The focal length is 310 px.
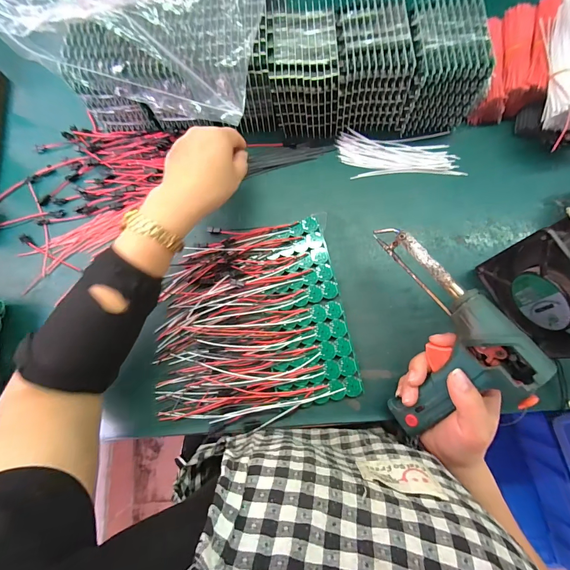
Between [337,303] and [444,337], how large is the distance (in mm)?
119

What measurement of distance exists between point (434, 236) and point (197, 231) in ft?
0.994

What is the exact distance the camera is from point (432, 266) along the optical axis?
292 mm

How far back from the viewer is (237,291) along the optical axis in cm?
37.7

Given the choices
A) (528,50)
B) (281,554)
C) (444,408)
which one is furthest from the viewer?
(528,50)

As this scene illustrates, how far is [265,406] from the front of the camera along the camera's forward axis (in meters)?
0.342

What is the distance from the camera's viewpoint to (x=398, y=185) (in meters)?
0.411

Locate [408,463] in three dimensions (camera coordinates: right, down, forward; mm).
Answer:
(98, 142, 248)

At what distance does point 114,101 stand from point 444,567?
0.542 m

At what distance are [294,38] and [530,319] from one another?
15.84 inches

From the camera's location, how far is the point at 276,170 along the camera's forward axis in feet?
1.396

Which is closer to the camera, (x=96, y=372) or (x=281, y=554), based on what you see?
(x=281, y=554)

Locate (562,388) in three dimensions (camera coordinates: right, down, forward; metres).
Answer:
(0.298, 0.111, 0.334)

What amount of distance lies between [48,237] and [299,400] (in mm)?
398

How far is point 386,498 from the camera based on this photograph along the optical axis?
0.205 meters

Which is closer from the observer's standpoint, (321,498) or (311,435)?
(321,498)

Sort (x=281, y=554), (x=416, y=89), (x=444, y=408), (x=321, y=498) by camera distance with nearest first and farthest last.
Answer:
1. (x=281, y=554)
2. (x=321, y=498)
3. (x=444, y=408)
4. (x=416, y=89)

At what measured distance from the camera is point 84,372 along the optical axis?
0.291 m

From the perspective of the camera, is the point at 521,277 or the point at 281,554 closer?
the point at 281,554

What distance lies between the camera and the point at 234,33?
319mm

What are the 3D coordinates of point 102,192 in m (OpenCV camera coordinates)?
(-0.253, -0.128, 0.432)

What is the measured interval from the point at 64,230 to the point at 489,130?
1.962 ft

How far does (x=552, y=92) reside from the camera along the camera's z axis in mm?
375
